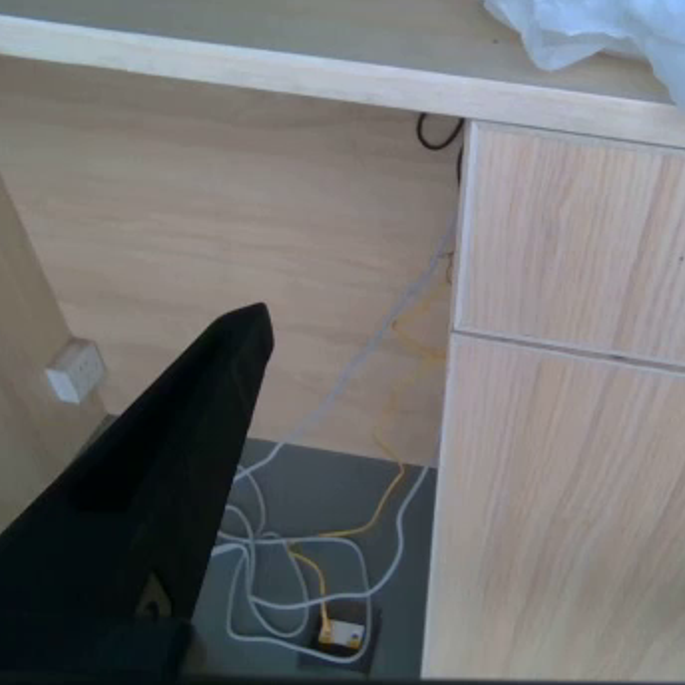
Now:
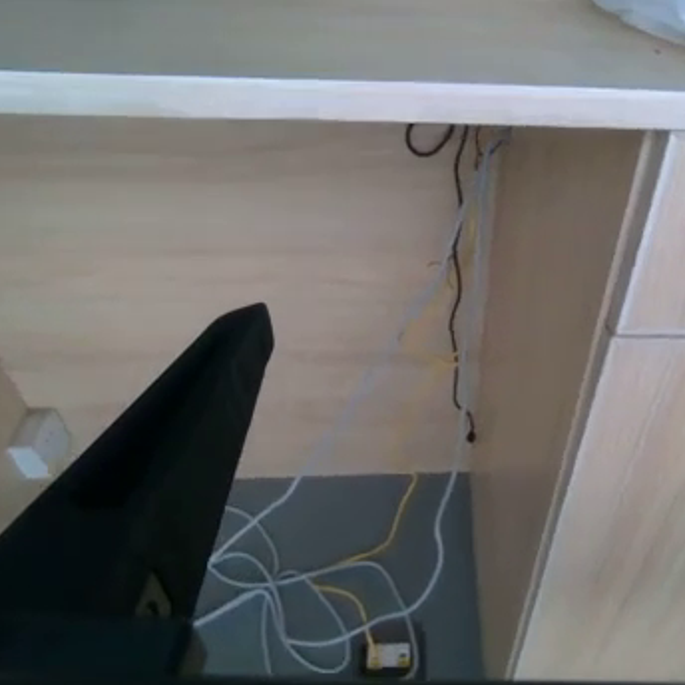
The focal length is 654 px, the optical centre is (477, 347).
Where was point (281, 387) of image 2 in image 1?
[292, 356]
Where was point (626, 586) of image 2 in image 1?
[520, 605]
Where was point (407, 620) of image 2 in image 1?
[367, 603]
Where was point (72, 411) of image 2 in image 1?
[108, 346]
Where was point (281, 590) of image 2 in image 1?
[259, 549]
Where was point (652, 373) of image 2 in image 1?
[499, 378]
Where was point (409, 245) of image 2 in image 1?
[416, 236]
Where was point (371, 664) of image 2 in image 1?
[322, 637]
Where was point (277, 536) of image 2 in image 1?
[269, 496]
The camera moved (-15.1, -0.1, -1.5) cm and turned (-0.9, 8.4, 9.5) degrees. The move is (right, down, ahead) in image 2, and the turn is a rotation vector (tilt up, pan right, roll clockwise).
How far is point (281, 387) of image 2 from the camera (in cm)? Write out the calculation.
In image 1: (292, 356)
Lens distortion: small
With the camera's turn undone = (292, 356) rotated by (0.9, -8.4, -9.5) degrees = (187, 386)
Parallax in x = 187 − 281 = -94 px
Pixels from centre = 187 − 477 = -290 px
Depth = (focal length × move right − pixels from centre × move ahead) ÷ parallax = (654 × (-15.1) − (-290) × (-1.5)) ÷ (-94) = (-9875.4 − 435) ÷ (-94) = -10310.4 ÷ (-94) = 109.7 cm
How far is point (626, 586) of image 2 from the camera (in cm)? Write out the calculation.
In image 1: (520, 605)
Lens distortion: small
With the camera's turn undone = (520, 605) rotated by (0.9, -8.4, -9.5) degrees = (465, 590)
Parallax in x = 465 − 626 = -161 px
Pixels from centre = 465 − 477 = -12 px
Depth = (focal length × move right − pixels from centre × move ahead) ÷ parallax = (654 × (-15.1) − (-12) × (-1.5)) ÷ (-161) = (-9875.4 − 18) ÷ (-161) = -9893.4 ÷ (-161) = 61.4 cm
